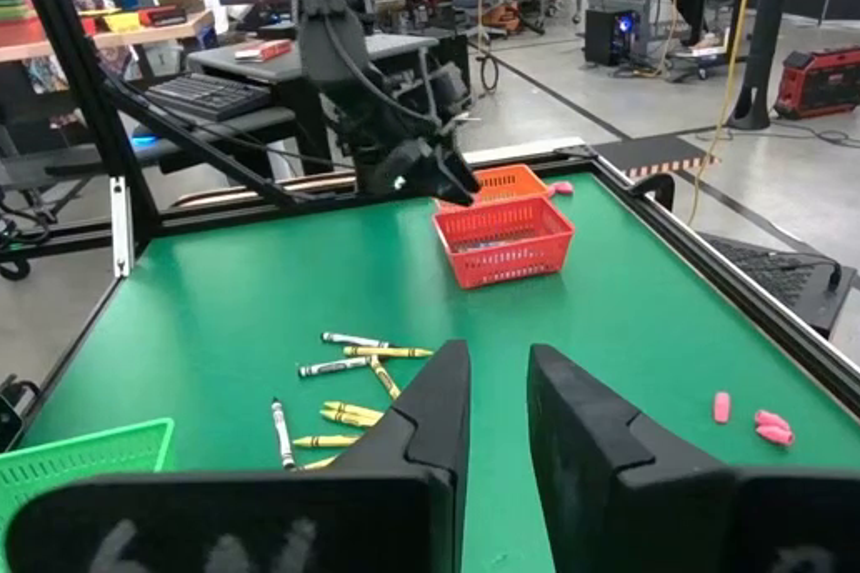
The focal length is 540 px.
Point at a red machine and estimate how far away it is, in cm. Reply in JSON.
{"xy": [825, 74], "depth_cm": 319.4}
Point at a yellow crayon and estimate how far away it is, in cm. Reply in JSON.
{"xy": [354, 350], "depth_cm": 55.7}
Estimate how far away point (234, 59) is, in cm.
134.3
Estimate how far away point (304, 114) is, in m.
1.202
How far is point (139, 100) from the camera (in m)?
0.752
